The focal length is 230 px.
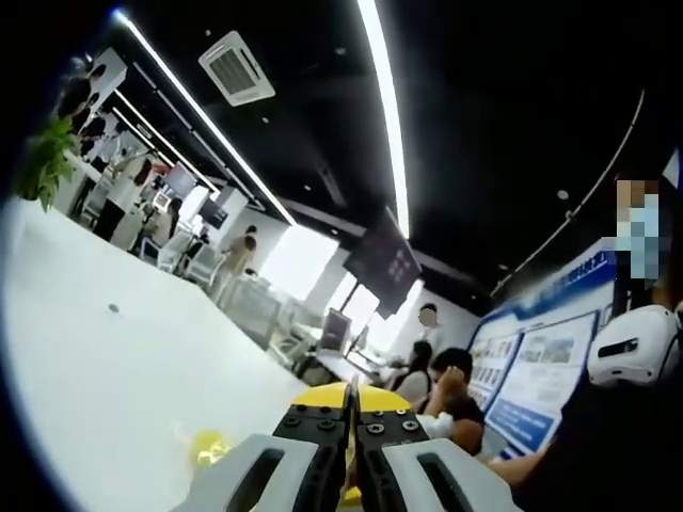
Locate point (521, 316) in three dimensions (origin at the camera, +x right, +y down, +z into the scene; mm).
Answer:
(2144, 475, 2276)

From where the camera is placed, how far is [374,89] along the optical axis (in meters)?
1.48

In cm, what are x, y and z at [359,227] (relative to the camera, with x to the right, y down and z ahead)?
(11.8, -102.4, 445.2)

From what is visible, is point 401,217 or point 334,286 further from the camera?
point 334,286

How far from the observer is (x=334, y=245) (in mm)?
5670

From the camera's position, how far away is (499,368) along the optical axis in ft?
6.92

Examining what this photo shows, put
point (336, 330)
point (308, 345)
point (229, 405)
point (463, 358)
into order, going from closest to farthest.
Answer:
point (229, 405), point (463, 358), point (336, 330), point (308, 345)

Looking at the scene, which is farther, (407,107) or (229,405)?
(407,107)

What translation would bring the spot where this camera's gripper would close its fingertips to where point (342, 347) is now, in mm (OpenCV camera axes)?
(-60, 330, 1098)

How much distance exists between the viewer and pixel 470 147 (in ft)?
5.31

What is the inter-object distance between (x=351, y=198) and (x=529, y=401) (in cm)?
363.2

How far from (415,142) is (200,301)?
226.3 cm

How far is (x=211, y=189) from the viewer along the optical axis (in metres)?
5.76

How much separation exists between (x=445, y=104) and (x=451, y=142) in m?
0.43

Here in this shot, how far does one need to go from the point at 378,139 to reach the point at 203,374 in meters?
2.51

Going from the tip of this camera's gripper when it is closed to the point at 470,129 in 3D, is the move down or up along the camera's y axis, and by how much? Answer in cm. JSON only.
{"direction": "up", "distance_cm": 133.0}

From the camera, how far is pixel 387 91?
122.2cm

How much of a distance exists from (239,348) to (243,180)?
5.77 metres

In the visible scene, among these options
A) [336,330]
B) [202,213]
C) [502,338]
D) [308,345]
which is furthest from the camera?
[202,213]

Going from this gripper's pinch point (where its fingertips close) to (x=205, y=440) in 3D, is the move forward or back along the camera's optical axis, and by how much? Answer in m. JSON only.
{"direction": "forward", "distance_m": 0.104}

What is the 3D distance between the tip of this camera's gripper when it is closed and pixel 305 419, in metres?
0.06

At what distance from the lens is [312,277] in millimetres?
5440

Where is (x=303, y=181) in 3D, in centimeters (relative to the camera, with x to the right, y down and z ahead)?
(-90.1, -176.6, 378.0)

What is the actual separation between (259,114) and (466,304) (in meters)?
5.00

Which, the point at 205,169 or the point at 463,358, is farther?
the point at 205,169

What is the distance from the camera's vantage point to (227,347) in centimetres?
72.4

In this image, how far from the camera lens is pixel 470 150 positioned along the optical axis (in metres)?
1.65
